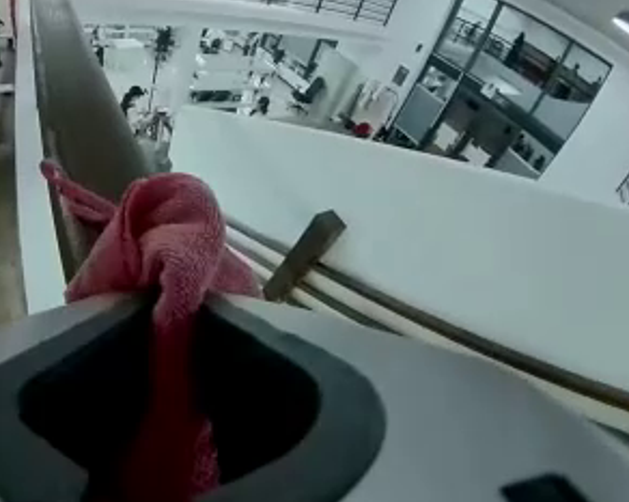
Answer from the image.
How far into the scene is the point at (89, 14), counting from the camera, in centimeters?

about 272 centimeters

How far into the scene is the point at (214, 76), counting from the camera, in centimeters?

about 552 centimeters

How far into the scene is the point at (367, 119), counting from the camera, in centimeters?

about 852 centimeters

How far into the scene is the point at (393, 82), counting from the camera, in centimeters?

about 785 centimeters

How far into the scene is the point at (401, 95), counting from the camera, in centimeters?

about 791 centimeters

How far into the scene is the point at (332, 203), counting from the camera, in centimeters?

about 215 centimeters

